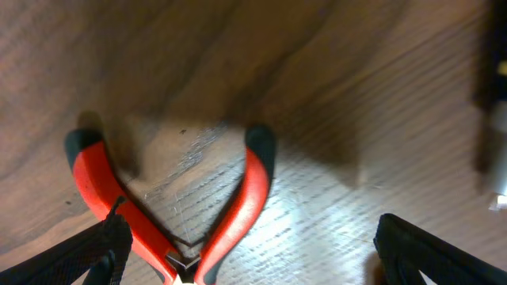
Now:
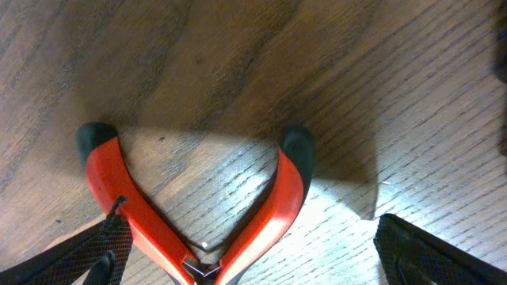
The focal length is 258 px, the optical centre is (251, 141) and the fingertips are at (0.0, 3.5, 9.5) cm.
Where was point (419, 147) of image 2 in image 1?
[408, 158]
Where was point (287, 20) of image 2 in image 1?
[308, 40]
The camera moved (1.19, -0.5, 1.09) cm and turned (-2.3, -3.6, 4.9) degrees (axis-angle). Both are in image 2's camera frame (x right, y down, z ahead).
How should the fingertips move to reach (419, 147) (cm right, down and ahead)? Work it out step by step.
Same point in image 1: (408, 158)
Lens distortion: small
Corrected for the turn = (408, 158) rotated by (2.3, 3.6, -4.9) degrees = (431, 133)
Disparity in y = 133 - 147 = -14 px
Pixels from centre = 133 - 141 = -8 px
Depth = (focal length * move down - pixels from centre * move ahead) / disparity = (258 * (-0.5) - (-8) * 1.09) / (-14) = (-129 - (-8.72)) / (-14) = -120.28 / (-14) = 8.6 cm
Right of the camera = (x - centre x) * depth / focal length = (419 - 251) * 8.6 / 258 = 5.6 cm
Down from the camera = (y - centre y) * depth / focal length = (147 - 141) * 8.6 / 258 = 0.2 cm
Offset = (right, down, depth) - fingertips = (5.6, 0.2, 8.6) - (0.0, 3.5, 9.5) = (5.6, -3.3, -0.9) cm
Between the fingers? no
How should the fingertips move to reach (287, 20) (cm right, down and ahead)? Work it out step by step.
Same point in image 1: (308, 40)
Lens distortion: small
Corrected for the turn = (308, 40) rotated by (2.3, 3.6, -4.9) degrees = (317, 21)
Disparity in x = 317 - 287 = 30 px
Pixels from centre = 317 - 251 = 66 px
Depth = (focal length * move right - pixels from centre * move ahead) / disparity = (258 * 1.19 - 66 * 1.09) / 30 = (307.02 - 71.94) / 30 = 235.08 / 30 = 7.8 cm
Right of the camera = (x - centre x) * depth / focal length = (287 - 251) * 7.8 / 258 = 1.1 cm
Down from the camera = (y - centre y) * depth / focal length = (20 - 141) * 7.8 / 258 = -3.7 cm
Offset = (right, down, depth) - fingertips = (1.1, -3.7, 7.8) - (0.0, 3.5, 9.5) = (1.1, -7.2, -1.7) cm
Between the fingers? no
